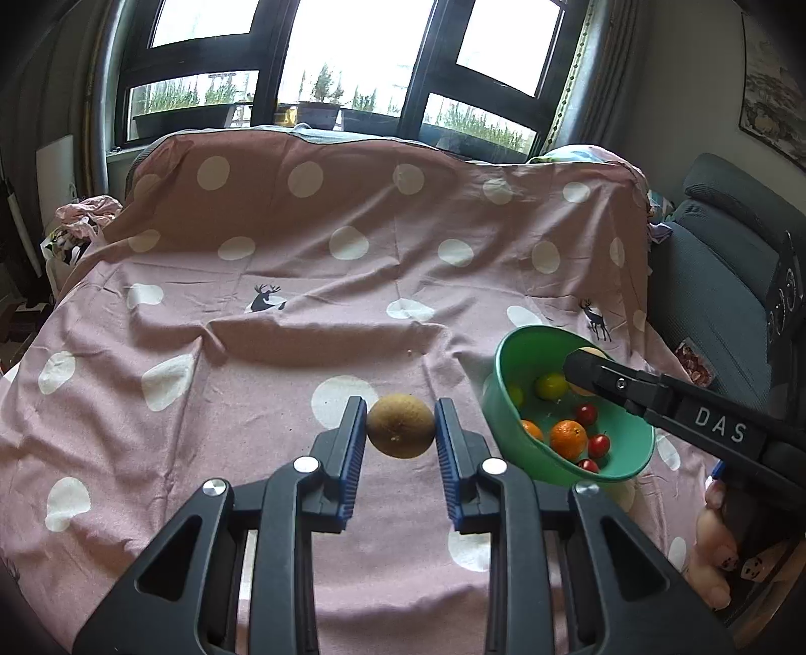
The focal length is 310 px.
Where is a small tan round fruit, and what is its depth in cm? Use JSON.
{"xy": [401, 428], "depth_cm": 10.9}
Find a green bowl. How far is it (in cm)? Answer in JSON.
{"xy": [533, 351], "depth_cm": 35.3}
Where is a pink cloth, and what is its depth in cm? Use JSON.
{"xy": [404, 258], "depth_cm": 51.5}
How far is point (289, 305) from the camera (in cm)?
34.7
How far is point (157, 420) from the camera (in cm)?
19.8
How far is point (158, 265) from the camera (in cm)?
38.2
